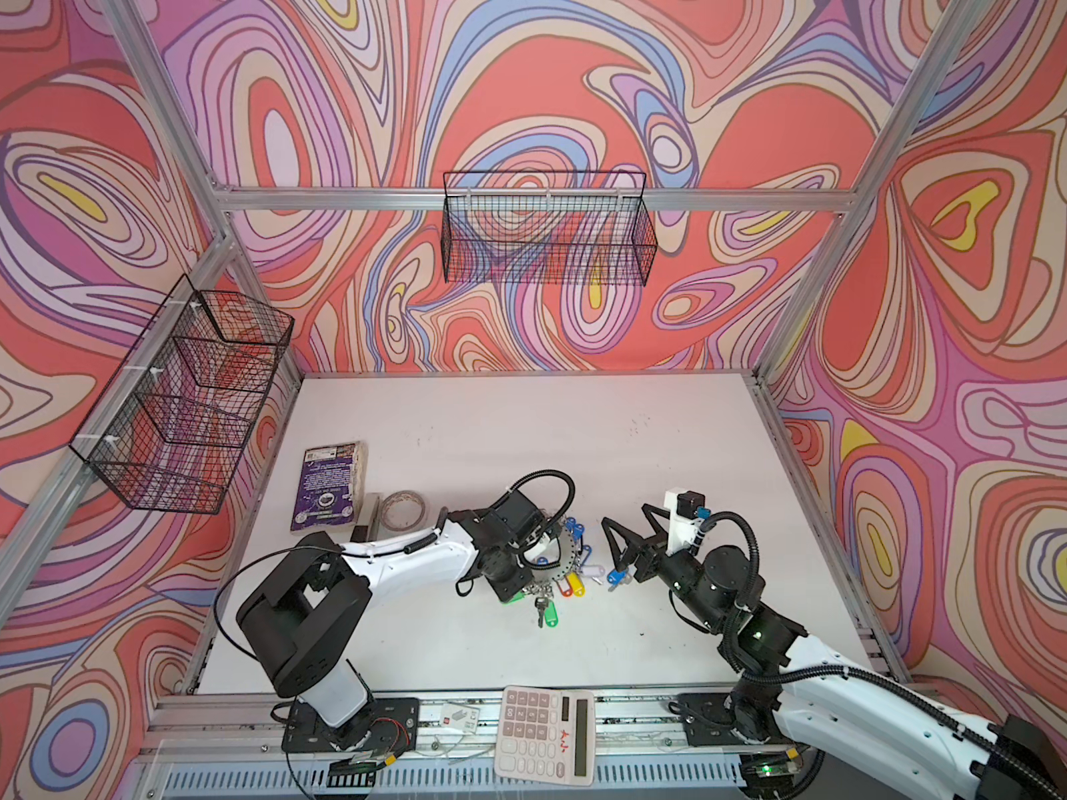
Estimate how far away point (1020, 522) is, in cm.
64.4
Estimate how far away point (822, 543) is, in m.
0.978
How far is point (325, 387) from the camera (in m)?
1.251
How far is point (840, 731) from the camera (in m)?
0.574
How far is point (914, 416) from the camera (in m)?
0.808
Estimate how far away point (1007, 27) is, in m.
0.675
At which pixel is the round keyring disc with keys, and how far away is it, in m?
(571, 577), 0.897 m
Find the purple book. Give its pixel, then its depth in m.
(329, 495), 0.976 m
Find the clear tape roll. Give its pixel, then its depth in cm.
(403, 495), 99.4 cm
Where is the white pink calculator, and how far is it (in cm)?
(543, 735), 72.0 cm
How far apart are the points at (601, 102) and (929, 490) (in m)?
0.837
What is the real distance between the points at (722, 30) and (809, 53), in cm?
14.8
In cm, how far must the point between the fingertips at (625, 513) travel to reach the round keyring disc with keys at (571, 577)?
19.5
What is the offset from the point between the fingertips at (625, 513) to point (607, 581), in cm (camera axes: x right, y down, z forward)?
-0.6, 14.8, 11.7
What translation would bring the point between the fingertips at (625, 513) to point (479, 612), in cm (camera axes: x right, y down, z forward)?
-24.0, 18.9, 7.7
